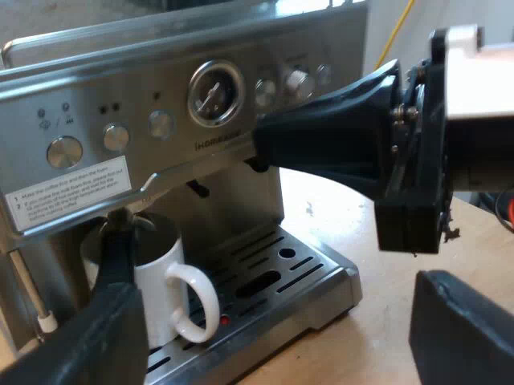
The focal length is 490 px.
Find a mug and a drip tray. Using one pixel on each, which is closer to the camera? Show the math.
Mug: at (161, 272), depth: about 38.6 cm
Drip tray: at (283, 288), depth: about 48.9 cm
Comparison: 38.6 < 48.9
Closer to the camera: mug
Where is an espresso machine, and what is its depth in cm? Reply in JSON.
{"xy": [134, 114], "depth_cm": 28.8}
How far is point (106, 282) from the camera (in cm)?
29.1
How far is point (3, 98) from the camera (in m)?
0.24
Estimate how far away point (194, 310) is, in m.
0.46
